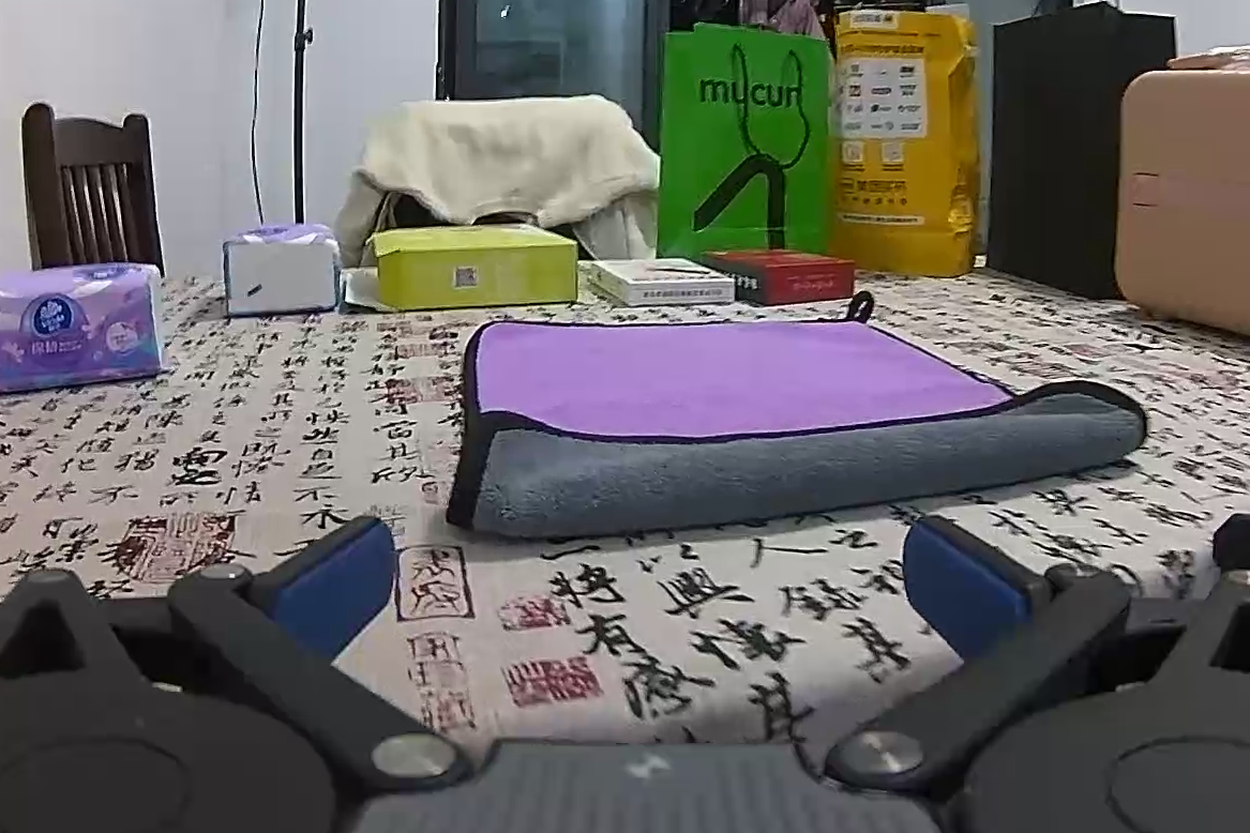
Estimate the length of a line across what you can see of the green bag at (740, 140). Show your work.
Actual size ≈ 18.8 cm
Endpoints: (661, 140), (828, 142)
Apparent size = √((828 - 661)² + (142 - 140)²) = 167 px
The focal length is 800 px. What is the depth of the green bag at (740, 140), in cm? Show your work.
Depth = focal length × actual size / apparent size = 800 × 18.8 / 167 = 90.1 cm
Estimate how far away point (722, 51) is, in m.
0.812
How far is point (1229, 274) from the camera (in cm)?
56.3
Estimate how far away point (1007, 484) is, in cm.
30.2
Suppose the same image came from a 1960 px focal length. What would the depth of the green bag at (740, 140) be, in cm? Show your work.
Depth = focal length × actual size / apparent size = 1960 × 18.8 / 167 = 220.6 cm
